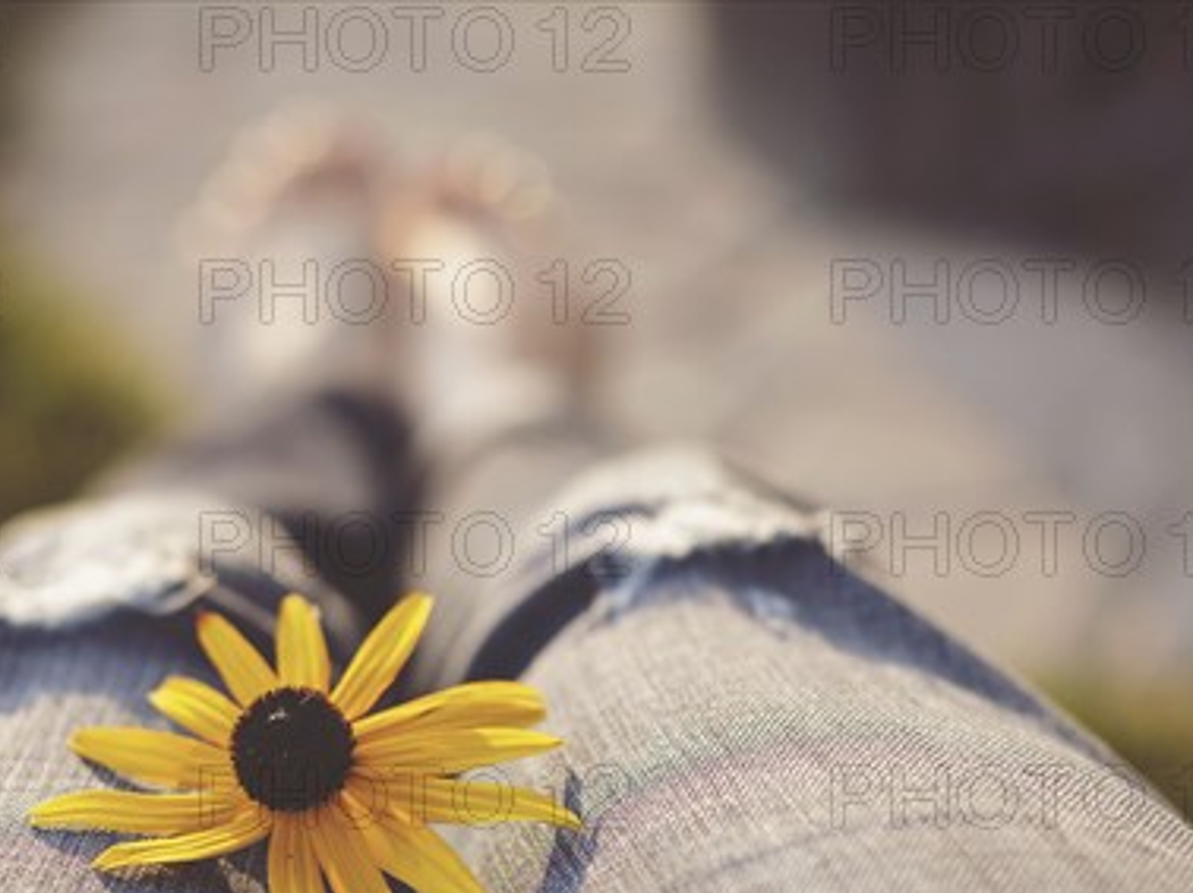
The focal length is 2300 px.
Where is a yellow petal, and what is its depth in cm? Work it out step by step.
Pixel: (134, 812)
Edges: (29, 812), (238, 806)
Size in pixels = sqrt((238 - 29)**2 + (812 - 806)**2) = 209 px
Physical size ~ 2.9 cm
Distance = focal length * physical size / size in pixels = 2300 * 2.9 / 209 = 31.9 cm
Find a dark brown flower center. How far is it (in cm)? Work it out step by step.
Pixel: (291, 749)
Edges: (279, 809), (304, 689)
Size in pixels = sqrt((304 - 279)**2 + (809 - 689)**2) = 123 px
Physical size ~ 1.7 cm
Distance = focal length * physical size / size in pixels = 2300 * 1.7 / 123 = 31.8 cm
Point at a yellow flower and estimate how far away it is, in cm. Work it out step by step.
Pixel: (320, 780)
Edges: (74, 749), (579, 825)
Size in pixels = sqrt((579 - 74)**2 + (825 - 749)**2) = 511 px
Physical size ~ 7.3 cm
Distance = focal length * physical size / size in pixels = 2300 * 7.3 / 511 = 32.9 cm
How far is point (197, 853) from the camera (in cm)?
32.1
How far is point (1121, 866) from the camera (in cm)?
30.4
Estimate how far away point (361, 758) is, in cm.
33.0
